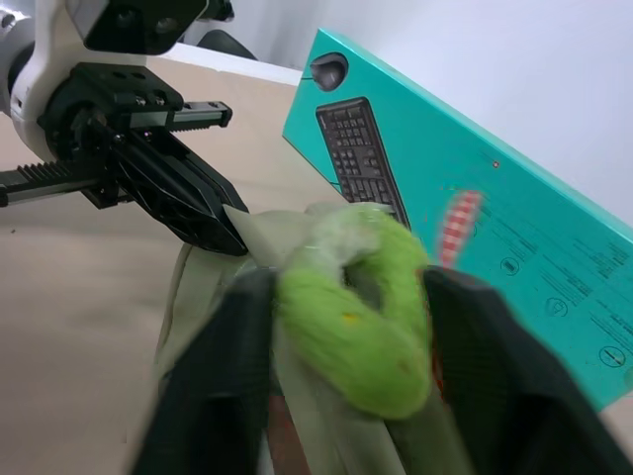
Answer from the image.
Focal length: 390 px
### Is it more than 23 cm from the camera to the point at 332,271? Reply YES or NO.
NO

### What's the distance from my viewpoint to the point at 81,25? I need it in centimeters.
About 14.3 cm from the camera.

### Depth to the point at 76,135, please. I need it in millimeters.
The depth is 160 mm.

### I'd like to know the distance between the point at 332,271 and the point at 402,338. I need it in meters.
I get 0.023 m.

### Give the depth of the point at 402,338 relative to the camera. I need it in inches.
I'd say 3.3 in.

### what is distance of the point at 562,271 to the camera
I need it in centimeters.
Maybe 33.8 cm.

